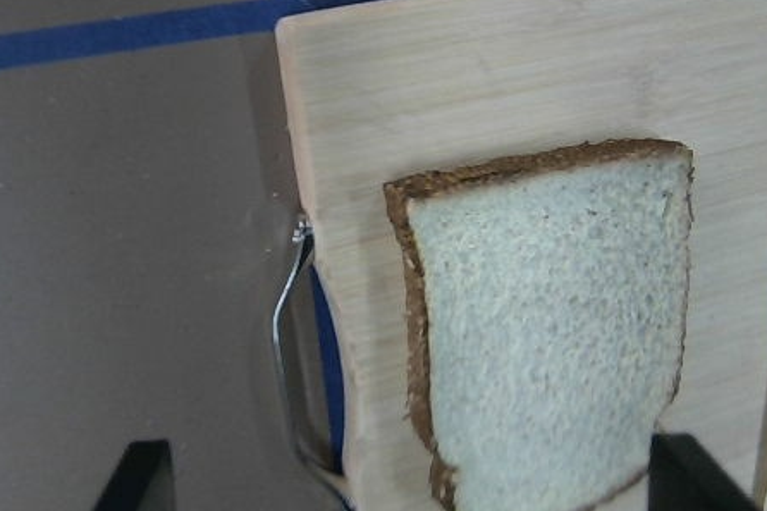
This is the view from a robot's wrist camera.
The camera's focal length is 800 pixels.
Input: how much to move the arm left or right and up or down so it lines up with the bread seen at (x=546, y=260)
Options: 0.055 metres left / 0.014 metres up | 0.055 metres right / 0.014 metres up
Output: 0.055 metres right / 0.014 metres up
